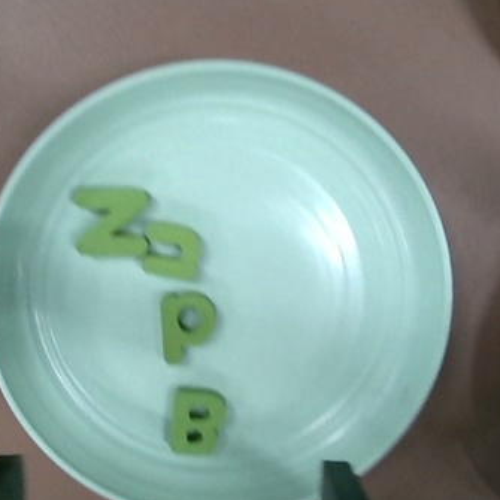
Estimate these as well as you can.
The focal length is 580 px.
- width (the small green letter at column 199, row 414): 2.3 cm
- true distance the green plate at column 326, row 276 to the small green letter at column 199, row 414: 8.5 cm
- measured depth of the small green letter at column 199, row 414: 26.7 cm
